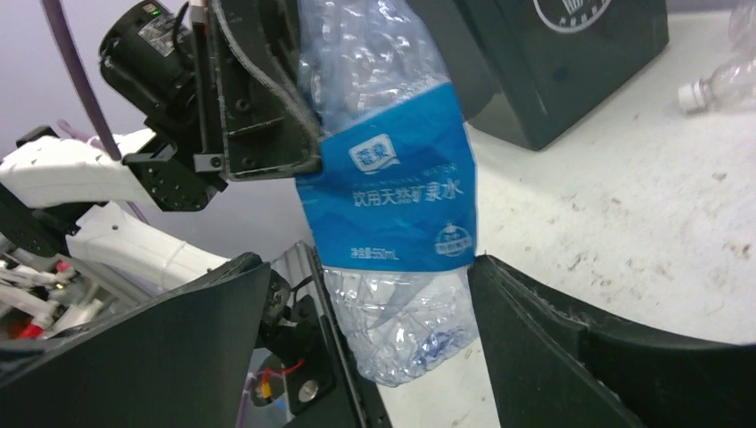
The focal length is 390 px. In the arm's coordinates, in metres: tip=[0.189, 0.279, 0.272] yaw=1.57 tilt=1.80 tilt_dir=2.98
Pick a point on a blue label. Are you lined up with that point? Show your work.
Blue label: pixel (390, 196)
Going straight down, the gripper lands at: (388, 284)
Gap right in the image ≈ 0.019 m
Gap up in the image ≈ 0.012 m
Image right, in the arm's axes = (cos(yaw), sin(yaw)) = (cos(1.57), sin(1.57)) = (0.001, 1.000)
Image up, in the arm's axes = (-sin(yaw), cos(yaw)) = (-1.000, 0.001)
Move = gap right × image right + gap up × image up = 0.019 × (0.001, 1.000) + 0.012 × (-1.000, 0.001) = (-0.012, 0.019) m
Target = tip + move = (0.189, 0.279) + (-0.012, 0.019) = (0.177, 0.298) m
Length of the move = √((-0.012)² + 0.019²) = 0.022 m
Lined up (within 0.02 m)? 0.022 ≥ 0.02, so no
